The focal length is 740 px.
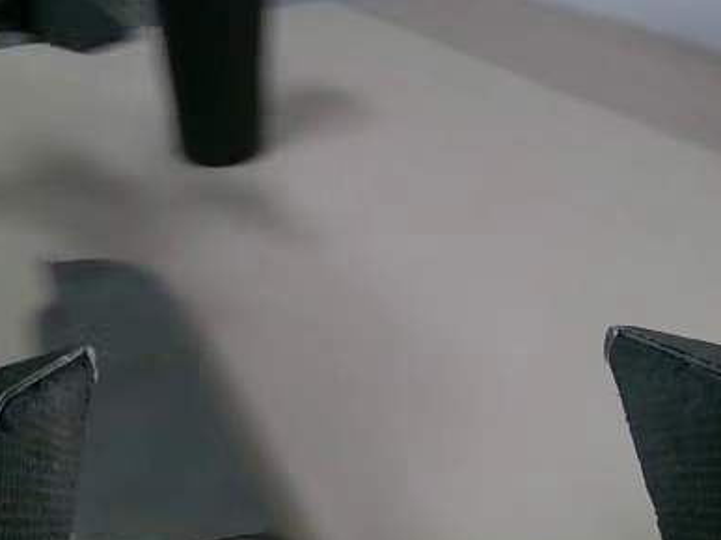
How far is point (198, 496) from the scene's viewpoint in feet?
0.665

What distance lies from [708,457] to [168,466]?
0.166 m

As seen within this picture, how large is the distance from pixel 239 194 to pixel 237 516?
0.874 feet

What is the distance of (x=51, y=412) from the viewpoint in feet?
0.261

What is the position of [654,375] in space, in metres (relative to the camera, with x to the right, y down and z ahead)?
(0.035, 0.013, 0.093)

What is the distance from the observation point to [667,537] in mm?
88

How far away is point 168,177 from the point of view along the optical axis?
45.2 centimetres

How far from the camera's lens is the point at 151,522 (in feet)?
0.635

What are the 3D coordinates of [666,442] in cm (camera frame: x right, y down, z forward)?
(3.6, 2.0, 8.9)

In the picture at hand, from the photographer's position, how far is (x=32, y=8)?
28.2 cm

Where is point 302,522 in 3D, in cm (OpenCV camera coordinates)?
(-1.9, 8.3, 23.6)

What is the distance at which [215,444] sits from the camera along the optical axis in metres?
0.223

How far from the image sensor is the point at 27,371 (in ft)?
0.256

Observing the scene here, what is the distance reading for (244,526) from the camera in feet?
0.644
